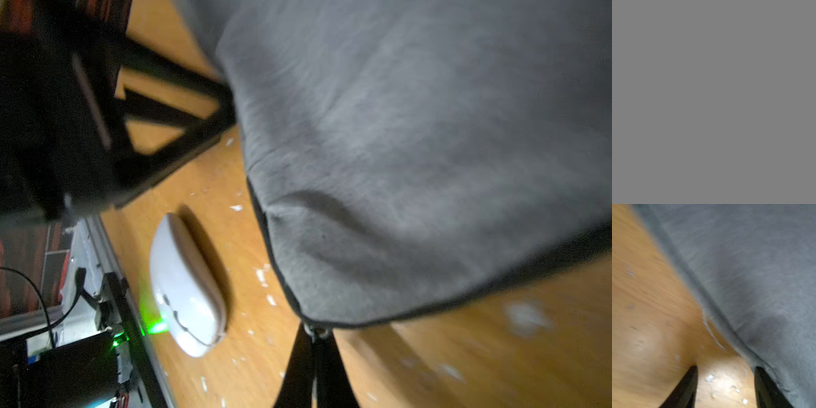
### Figure out the three-component gripper-frame offset to the laptop bag located at x=803, y=292.
[a] right 0.066 metres, down 0.056 metres and forward 0.022 metres [b] left 0.066 metres, down 0.056 metres and forward 0.022 metres [c] right 0.066 metres, up 0.056 metres and forward 0.022 metres [d] left 0.066 metres, up 0.056 metres and forward 0.022 metres
[c]

